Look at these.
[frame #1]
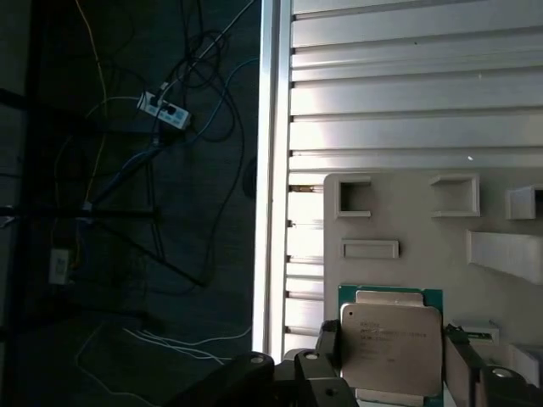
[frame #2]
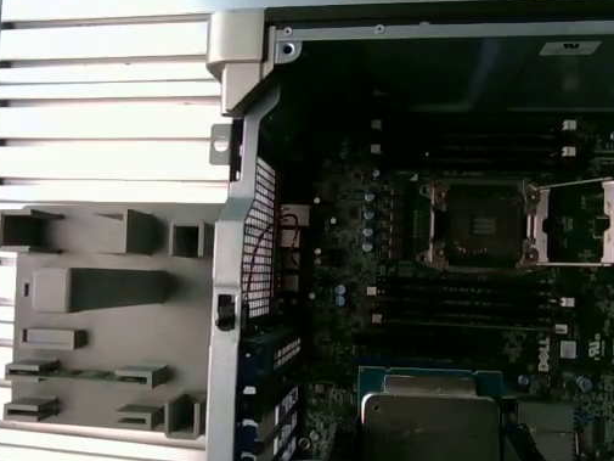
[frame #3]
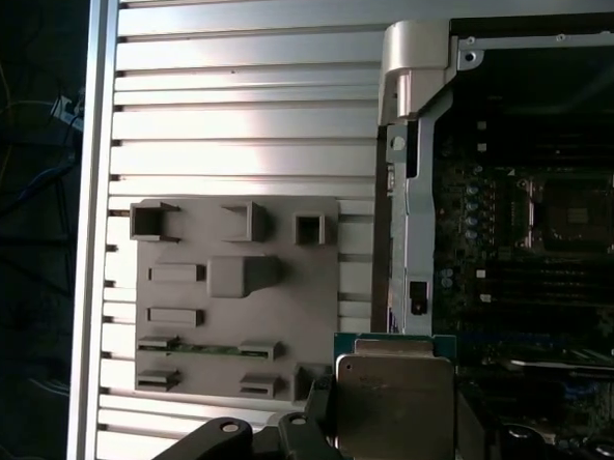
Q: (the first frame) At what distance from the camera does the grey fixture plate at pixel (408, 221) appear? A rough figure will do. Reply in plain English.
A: It's roughly 34 centimeters from the lens.
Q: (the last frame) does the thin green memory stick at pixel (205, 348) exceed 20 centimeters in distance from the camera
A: yes
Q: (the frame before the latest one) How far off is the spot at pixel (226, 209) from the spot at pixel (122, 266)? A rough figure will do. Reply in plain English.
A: That's roughly 22 centimeters.
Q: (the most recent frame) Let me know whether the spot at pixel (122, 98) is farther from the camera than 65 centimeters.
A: no
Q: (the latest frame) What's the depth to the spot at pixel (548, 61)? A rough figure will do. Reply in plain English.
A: 26 centimeters or so.
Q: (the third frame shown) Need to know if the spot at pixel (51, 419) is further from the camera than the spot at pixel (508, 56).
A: yes
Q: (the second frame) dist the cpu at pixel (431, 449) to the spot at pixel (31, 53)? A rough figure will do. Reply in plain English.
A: They're about 53 centimeters apart.
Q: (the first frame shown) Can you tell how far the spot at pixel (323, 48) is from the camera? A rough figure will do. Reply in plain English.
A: Close to 38 centimeters.
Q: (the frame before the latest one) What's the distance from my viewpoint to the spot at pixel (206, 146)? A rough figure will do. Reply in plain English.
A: 45 centimeters or so.
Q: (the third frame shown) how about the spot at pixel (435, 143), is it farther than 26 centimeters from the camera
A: yes
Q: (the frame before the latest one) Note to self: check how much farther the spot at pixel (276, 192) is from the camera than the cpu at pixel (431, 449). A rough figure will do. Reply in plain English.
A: About 24 centimeters.
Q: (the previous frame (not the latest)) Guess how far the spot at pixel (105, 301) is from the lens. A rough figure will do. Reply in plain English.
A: 35 centimeters or so.
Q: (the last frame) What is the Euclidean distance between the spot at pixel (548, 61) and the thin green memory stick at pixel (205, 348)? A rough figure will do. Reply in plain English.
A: That's roughly 38 centimeters.
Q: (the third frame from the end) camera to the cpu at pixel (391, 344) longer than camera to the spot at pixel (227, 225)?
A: no
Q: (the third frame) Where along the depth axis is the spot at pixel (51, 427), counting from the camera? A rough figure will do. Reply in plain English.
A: 125 centimeters or so.
